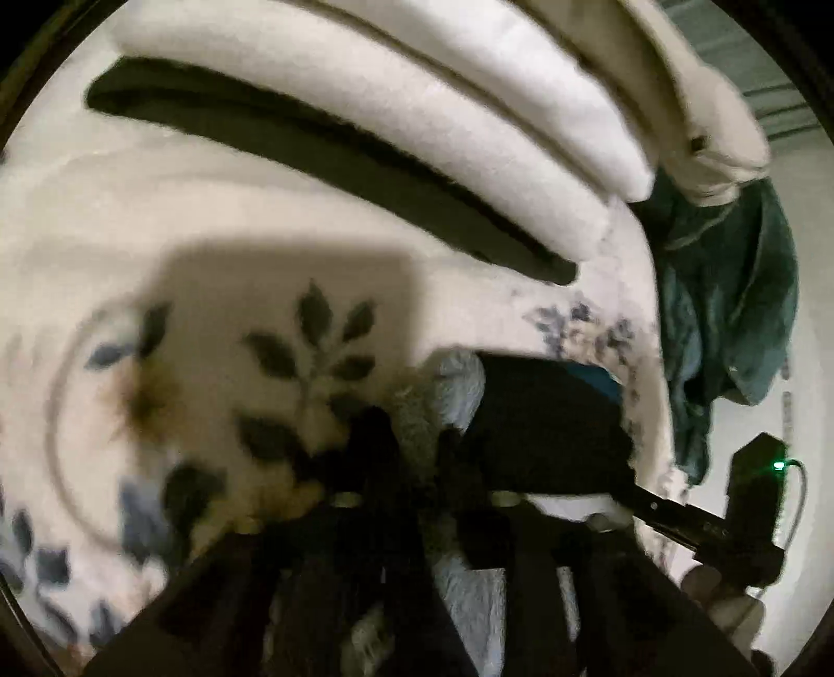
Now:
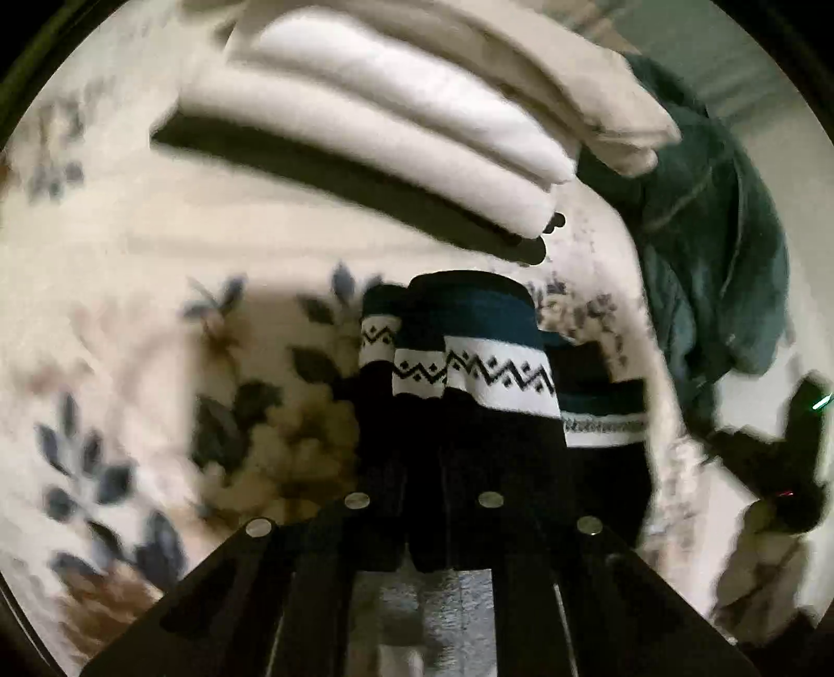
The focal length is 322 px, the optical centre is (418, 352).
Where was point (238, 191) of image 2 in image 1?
[180, 168]
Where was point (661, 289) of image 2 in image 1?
[675, 315]
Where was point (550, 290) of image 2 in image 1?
[574, 316]
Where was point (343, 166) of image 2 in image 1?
[331, 136]
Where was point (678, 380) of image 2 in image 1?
[677, 411]
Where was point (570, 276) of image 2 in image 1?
[595, 298]
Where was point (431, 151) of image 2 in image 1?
[468, 126]
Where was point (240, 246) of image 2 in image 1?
[170, 252]
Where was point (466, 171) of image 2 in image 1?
[514, 164]
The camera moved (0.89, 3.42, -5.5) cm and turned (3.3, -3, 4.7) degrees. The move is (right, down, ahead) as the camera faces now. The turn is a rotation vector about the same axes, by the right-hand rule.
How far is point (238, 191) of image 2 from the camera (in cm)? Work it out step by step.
Match in image 1: (180, 168)
Lens distortion: too large to triangulate
Depth ≈ 15.1 cm
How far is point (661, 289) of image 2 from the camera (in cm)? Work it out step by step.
Match in image 1: (675, 315)
Lens distortion: too large to triangulate
Depth ≈ 39.6 cm
